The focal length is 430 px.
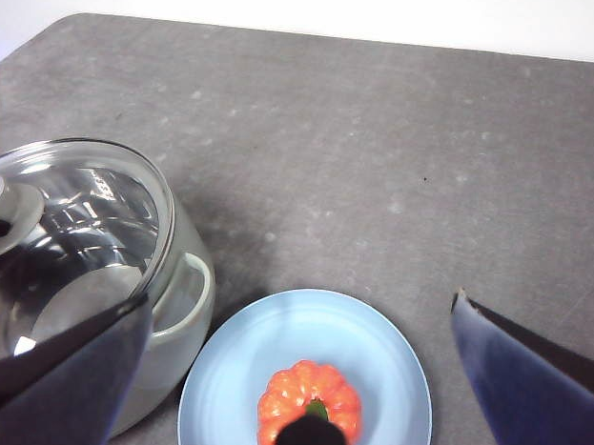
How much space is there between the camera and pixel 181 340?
1.097 ft

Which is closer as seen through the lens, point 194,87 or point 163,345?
point 163,345

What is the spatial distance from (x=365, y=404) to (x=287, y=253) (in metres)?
0.17

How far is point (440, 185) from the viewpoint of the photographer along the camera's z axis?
19.48 inches

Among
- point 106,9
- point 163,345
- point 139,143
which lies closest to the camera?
point 163,345

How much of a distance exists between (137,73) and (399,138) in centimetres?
45.3

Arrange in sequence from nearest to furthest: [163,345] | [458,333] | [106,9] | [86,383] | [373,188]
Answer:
[86,383], [458,333], [163,345], [373,188], [106,9]

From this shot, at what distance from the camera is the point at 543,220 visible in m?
0.45

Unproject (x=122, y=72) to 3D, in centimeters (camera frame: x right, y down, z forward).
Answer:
(-29.3, -25.2, 72.9)

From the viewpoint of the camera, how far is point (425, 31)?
0.67 metres

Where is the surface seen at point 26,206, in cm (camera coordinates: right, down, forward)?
(-19.1, -1.1, 30.8)

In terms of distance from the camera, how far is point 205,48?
75.1 centimetres

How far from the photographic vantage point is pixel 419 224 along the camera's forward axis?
0.46 meters

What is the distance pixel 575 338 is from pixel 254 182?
36.9cm

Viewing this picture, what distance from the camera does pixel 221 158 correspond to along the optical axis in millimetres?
567

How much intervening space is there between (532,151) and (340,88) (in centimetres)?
27.4

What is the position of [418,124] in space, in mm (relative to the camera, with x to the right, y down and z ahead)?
(159, -129, 565)

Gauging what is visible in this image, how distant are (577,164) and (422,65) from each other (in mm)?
266

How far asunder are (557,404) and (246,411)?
0.32m

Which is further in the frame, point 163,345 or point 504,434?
point 163,345

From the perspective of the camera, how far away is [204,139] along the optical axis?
59.5 centimetres

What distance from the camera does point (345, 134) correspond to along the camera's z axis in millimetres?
569

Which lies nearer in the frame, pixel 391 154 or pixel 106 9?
pixel 391 154
